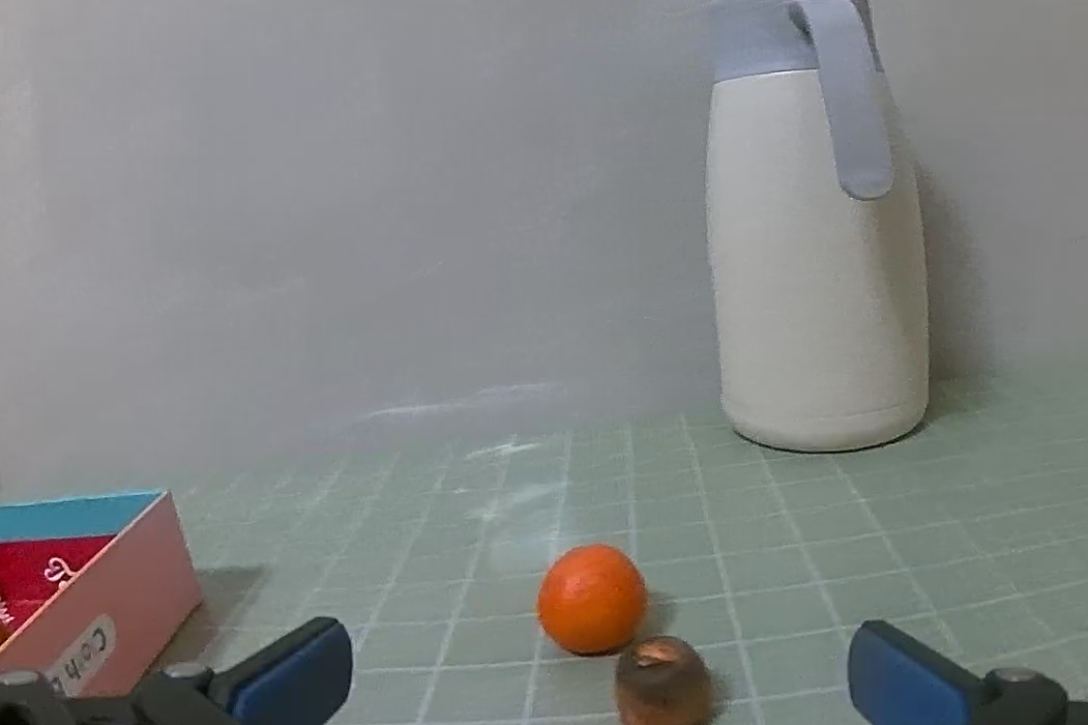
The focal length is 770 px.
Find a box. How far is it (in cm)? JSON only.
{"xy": [89, 584], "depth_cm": 24.0}
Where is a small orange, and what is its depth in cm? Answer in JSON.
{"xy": [595, 599], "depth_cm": 25.6}
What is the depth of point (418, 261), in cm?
52.1
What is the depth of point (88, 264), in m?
0.531
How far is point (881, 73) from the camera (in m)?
0.362
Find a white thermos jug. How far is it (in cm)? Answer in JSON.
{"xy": [814, 206], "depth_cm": 36.4}
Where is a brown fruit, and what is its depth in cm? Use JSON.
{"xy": [664, 688], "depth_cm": 20.9}
